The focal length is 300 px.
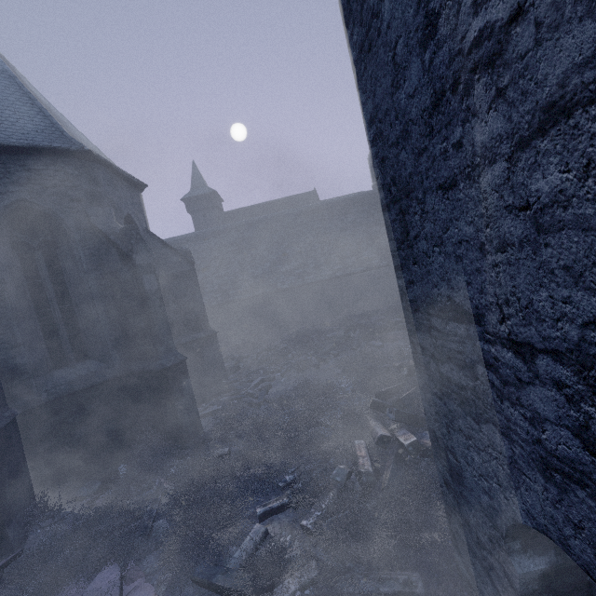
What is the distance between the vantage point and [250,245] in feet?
76.6

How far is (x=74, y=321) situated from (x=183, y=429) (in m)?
3.59

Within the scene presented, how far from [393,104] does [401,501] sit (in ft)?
15.2

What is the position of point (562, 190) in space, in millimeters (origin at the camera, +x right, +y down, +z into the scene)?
(991, -404, 1119)

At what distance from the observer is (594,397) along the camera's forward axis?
1186 mm

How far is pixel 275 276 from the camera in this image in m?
20.6

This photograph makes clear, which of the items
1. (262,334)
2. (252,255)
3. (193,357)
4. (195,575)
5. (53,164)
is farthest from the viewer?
(252,255)

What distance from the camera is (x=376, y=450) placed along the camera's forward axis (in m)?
5.42

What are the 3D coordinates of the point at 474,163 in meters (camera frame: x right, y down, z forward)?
(0.92, -0.70, 1.55)

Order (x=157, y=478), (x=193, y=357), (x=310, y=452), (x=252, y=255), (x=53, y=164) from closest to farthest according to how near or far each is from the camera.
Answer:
(x=310, y=452)
(x=157, y=478)
(x=53, y=164)
(x=193, y=357)
(x=252, y=255)

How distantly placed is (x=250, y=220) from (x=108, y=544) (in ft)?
77.3

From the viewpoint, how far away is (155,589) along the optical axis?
13.0 ft

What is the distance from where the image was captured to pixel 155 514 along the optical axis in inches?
201

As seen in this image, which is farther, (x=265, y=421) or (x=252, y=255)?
(x=252, y=255)

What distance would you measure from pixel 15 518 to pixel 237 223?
2310 cm

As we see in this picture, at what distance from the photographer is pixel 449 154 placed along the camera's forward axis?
5.69ft

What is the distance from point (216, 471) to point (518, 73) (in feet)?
22.0

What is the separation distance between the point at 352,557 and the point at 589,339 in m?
3.94

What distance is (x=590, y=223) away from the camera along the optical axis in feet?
3.43

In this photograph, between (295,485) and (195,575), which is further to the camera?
(295,485)

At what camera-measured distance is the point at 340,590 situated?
3.29m

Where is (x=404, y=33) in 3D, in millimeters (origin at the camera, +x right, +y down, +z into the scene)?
(677, -1683, 1893)

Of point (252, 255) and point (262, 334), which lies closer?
point (262, 334)
